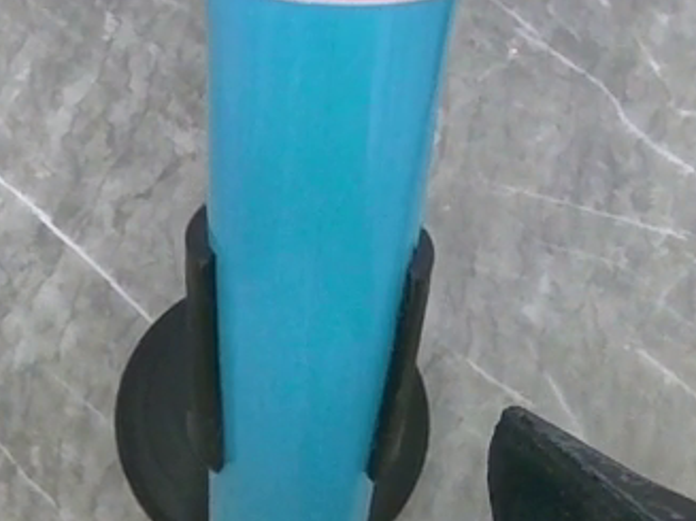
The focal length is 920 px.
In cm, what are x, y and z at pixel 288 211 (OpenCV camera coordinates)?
(-0.9, -0.7, 13.1)

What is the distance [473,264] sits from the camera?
1.267ft

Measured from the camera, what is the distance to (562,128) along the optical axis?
1.400ft

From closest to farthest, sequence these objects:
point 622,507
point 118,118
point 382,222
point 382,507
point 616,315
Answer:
1. point 622,507
2. point 382,222
3. point 382,507
4. point 616,315
5. point 118,118

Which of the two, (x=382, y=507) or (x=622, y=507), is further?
(x=382, y=507)

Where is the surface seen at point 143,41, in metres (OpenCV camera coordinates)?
(-0.096, -0.102, 0.429)

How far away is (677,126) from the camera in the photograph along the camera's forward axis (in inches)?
17.09

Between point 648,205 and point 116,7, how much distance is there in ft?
0.853

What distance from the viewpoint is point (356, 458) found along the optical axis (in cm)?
16.6

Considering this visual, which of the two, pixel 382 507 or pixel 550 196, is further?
pixel 550 196

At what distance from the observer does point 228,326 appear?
15.0 centimetres

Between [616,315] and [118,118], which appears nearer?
[616,315]

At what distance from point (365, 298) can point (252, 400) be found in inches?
1.15

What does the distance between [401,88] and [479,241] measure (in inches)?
10.75

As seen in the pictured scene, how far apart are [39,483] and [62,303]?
7.4 cm

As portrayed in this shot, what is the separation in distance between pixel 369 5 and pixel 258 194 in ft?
0.103

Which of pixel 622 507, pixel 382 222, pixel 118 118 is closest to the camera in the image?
pixel 622 507

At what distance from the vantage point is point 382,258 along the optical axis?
140 mm

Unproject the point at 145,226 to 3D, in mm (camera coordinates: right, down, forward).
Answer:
(-85, -14, 379)

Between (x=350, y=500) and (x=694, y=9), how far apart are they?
381 millimetres

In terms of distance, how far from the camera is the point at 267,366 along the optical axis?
150 mm

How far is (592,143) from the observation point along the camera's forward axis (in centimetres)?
42.5

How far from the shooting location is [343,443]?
161mm
